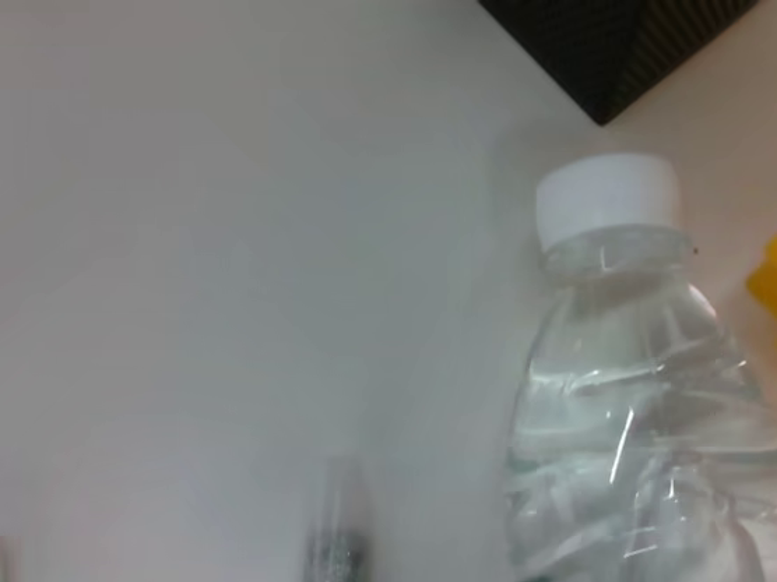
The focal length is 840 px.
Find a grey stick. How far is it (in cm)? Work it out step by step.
Location: (331, 578)
Opposite edges: (304, 561), (371, 566)
Span in pixels = sqrt((371 - 304)^2 + (566 - 561)^2) = 67 px
Actual span ≈ 1.6 cm
Distance from the camera = focal length * actual span / span in pixels = 840 * 1.6 / 67 = 20.1 cm
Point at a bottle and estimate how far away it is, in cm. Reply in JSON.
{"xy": [643, 462], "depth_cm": 16.7}
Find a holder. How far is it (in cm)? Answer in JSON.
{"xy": [615, 42], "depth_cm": 19.4}
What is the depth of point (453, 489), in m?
0.20
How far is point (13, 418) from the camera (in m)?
0.21
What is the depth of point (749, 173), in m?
0.22
